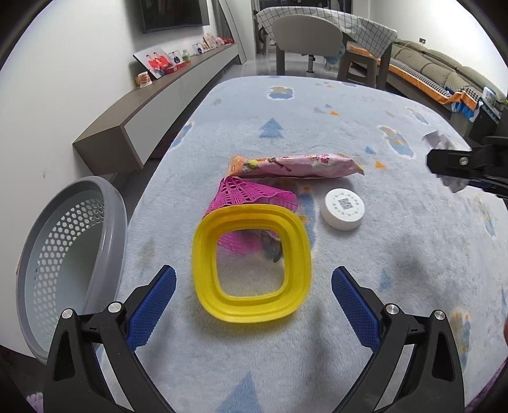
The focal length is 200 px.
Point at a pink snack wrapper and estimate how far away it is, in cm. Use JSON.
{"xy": [329, 165], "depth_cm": 16.5}
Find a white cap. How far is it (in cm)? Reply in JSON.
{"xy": [343, 208], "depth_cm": 15.3}
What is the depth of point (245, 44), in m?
2.332
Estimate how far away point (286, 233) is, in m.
0.124
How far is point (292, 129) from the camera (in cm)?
24.8
